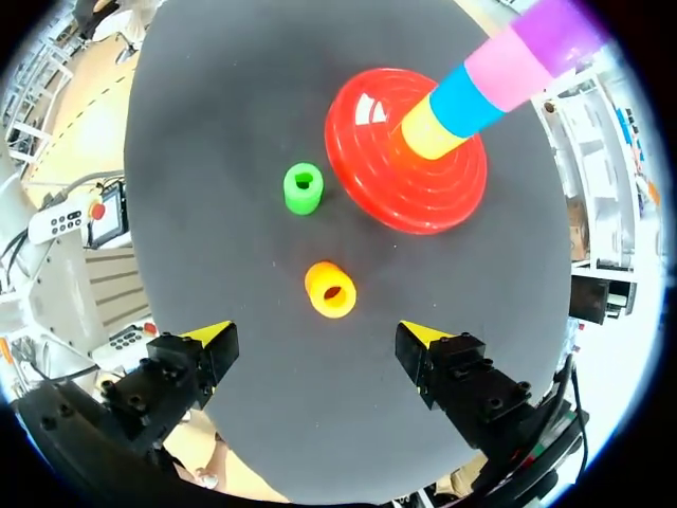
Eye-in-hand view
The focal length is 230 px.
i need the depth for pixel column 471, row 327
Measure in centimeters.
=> Roughly 20.7 centimeters
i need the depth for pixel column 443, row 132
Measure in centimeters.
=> Roughly 12.6 centimeters
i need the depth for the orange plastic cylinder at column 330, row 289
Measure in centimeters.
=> Roughly 13.8 centimeters
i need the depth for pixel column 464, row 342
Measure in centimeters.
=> Roughly 6.6 centimeters
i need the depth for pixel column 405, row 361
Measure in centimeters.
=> Roughly 9.0 centimeters
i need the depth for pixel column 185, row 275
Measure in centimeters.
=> Roughly 17.1 centimeters
